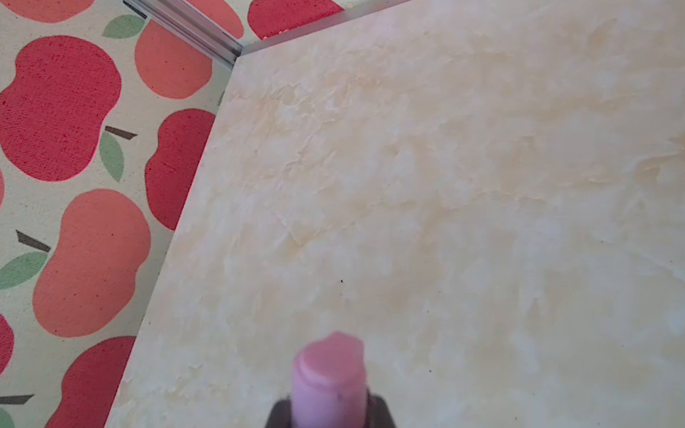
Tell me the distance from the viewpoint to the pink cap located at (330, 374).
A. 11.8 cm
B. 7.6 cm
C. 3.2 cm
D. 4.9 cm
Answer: B
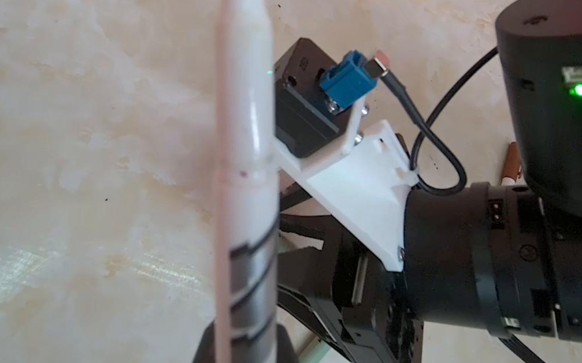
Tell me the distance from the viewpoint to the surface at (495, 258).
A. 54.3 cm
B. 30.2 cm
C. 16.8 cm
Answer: C
